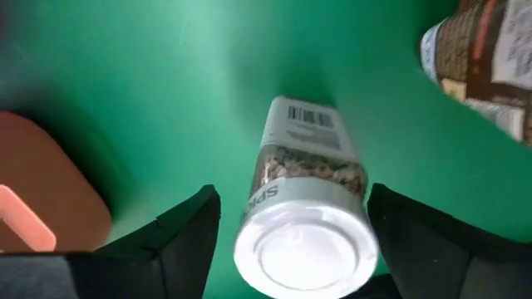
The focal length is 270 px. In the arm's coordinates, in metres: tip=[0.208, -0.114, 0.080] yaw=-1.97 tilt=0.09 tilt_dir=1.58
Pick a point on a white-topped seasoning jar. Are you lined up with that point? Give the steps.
White-topped seasoning jar: at (307, 248)
Going straight down, the gripper lands at: (293, 199)
Gap right in the image: about 0.004 m
Gap up in the image: about 0.004 m
Image right, in the arm's axes = (cos(yaw), sin(yaw)) = (cos(-1.97), sin(-1.97)) = (-0.389, -0.921)
Image up, in the arm's axes = (-sin(yaw), cos(yaw)) = (0.921, -0.389)
Move = gap right * image right + gap up * image up = 0.004 * (-0.389, -0.921) + 0.004 * (0.921, -0.389) = (0.002, -0.005) m
New position = tip + move = (0.208, -0.114) + (0.002, -0.005) = (0.210, -0.119) m
Length of the move = sqrt(0.002^2 + (-0.005)^2) = 0.005 m
Lined up (within 0.02 m)? 0.005 < 0.02, so yes
